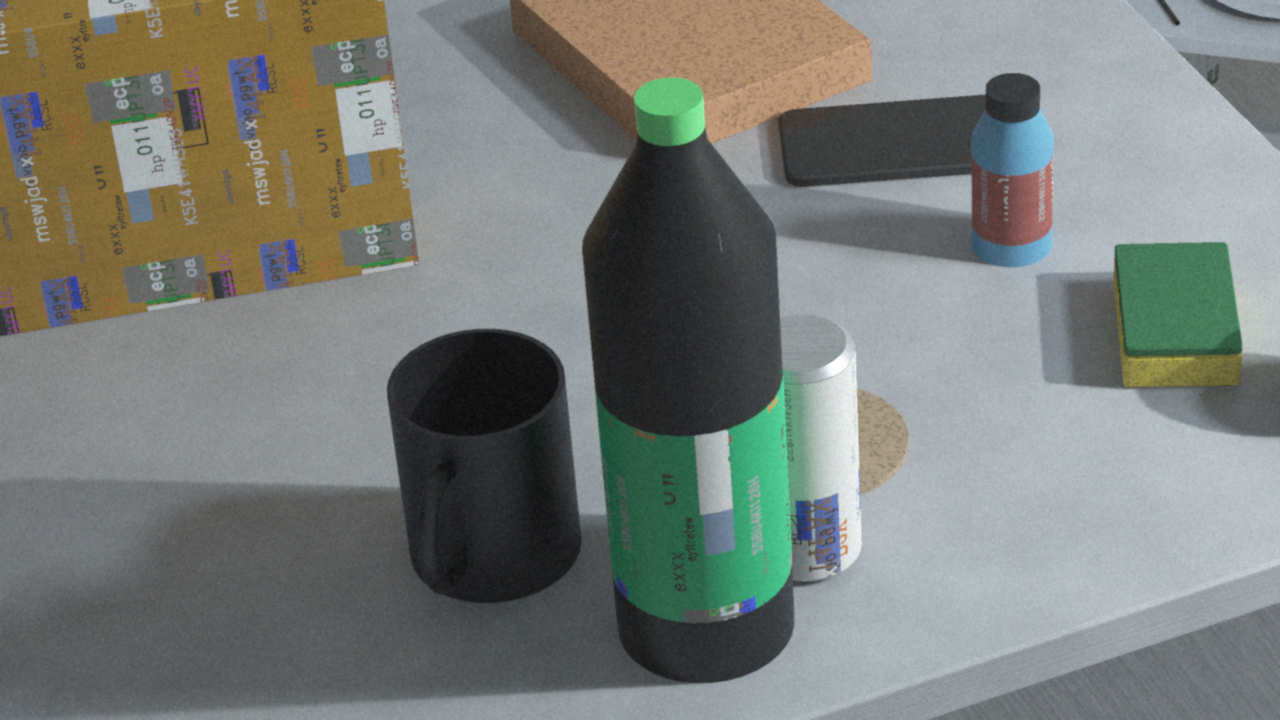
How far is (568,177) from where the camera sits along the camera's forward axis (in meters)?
1.92

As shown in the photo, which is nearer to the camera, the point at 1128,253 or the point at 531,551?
the point at 531,551

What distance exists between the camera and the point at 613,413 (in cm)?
149.4

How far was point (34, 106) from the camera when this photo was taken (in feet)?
5.74

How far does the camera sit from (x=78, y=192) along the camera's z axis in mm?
1787

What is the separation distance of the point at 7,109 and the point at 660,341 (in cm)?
47.7

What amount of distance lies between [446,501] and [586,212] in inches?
13.49

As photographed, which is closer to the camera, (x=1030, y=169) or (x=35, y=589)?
(x=35, y=589)

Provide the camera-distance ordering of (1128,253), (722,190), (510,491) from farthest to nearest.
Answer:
(1128,253) → (510,491) → (722,190)

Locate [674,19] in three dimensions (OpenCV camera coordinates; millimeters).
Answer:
(21, -209, 1996)

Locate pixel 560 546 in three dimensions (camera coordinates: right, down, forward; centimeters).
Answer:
(-4.0, 9.4, 163.2)

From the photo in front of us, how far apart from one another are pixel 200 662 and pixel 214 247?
11.98 inches

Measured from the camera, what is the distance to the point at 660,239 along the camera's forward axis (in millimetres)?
1429

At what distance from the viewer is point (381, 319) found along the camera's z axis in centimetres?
182.4

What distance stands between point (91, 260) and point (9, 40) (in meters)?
0.15

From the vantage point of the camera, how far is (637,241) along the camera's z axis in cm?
143.3

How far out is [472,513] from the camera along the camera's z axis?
1595 millimetres
